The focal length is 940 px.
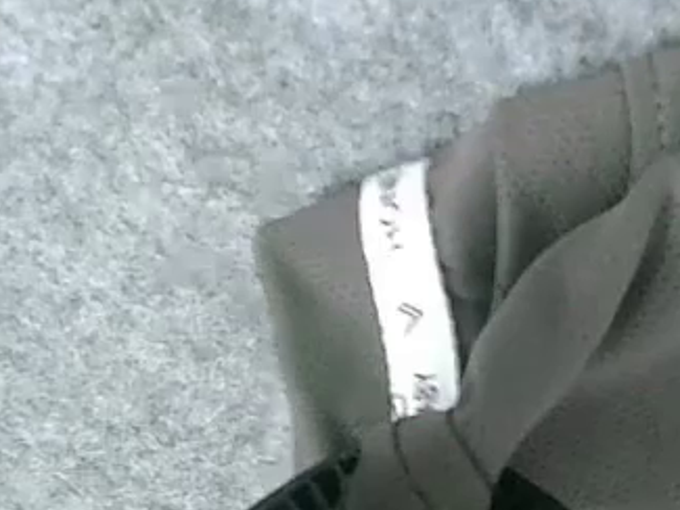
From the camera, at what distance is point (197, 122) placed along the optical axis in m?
0.154

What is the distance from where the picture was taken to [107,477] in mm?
188

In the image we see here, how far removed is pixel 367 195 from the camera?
145 millimetres

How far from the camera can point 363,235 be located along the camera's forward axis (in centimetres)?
14.2

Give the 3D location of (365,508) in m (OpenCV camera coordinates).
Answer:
(0.003, 0.033, 0.120)

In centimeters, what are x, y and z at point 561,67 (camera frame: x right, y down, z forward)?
(3.3, -2.8, 13.8)

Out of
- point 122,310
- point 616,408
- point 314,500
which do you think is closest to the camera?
point 314,500

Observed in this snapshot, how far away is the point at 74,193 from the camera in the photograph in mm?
163

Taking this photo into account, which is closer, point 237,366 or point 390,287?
point 390,287

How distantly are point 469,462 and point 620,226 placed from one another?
0.038 m

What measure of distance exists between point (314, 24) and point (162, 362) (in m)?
0.067

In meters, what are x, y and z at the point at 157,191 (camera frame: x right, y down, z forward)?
(-0.029, -0.010, 0.160)

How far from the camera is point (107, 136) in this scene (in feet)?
0.518

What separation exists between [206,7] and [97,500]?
10.0 cm

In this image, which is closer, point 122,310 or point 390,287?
point 390,287

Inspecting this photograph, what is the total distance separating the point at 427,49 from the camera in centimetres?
14.3

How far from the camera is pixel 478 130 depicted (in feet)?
0.462

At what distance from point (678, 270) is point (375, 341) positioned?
4.7 centimetres

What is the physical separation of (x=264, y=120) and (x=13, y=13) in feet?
0.128

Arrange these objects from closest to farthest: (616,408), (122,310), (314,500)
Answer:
(314,500)
(616,408)
(122,310)

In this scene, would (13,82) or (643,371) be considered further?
(13,82)

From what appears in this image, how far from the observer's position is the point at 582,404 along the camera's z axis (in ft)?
0.453

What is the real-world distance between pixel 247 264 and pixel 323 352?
23mm
